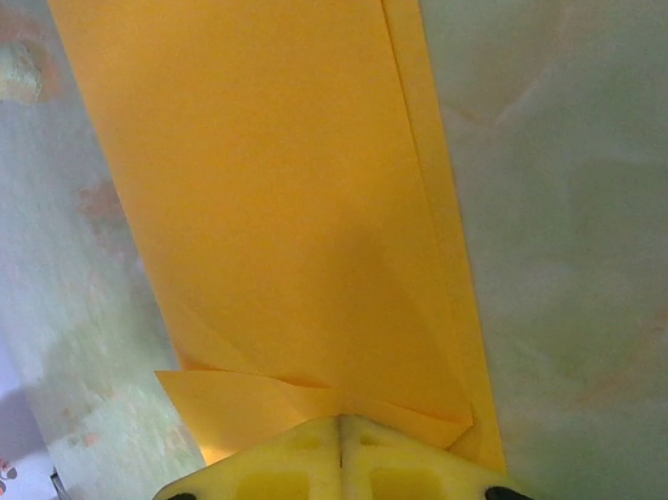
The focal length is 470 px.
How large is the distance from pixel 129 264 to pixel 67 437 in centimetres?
33.2

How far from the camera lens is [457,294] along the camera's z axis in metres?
0.07

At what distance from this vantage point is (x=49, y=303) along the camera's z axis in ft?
0.89

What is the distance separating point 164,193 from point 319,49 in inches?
2.56

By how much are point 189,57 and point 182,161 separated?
2.4cm

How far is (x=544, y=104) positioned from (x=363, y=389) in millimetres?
57

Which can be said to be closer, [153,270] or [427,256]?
[427,256]

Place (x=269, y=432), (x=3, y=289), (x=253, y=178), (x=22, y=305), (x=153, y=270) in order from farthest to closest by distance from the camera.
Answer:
(x=3, y=289)
(x=22, y=305)
(x=153, y=270)
(x=269, y=432)
(x=253, y=178)

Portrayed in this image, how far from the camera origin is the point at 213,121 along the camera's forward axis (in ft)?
0.30

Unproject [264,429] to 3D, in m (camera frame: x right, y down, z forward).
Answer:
(-0.017, 0.045, 0.118)

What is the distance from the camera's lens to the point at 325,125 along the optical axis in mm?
72

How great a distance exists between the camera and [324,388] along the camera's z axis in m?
0.09

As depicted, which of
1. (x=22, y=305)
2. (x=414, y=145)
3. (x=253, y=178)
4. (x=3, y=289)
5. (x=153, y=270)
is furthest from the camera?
(x=3, y=289)

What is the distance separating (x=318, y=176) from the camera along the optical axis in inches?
3.03

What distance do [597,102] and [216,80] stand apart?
0.215 ft

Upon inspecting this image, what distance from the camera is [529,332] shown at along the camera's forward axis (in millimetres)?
59

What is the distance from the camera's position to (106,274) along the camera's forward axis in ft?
0.58

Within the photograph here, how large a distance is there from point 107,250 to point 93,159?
0.03m

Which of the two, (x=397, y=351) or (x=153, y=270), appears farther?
(x=153, y=270)

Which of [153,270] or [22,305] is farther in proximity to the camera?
[22,305]

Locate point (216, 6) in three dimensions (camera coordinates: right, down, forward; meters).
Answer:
(-0.020, -0.042, 0.081)

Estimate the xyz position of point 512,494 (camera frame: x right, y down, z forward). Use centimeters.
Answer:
(2.3, 3.2, 6.1)

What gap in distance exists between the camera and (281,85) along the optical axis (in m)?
0.08
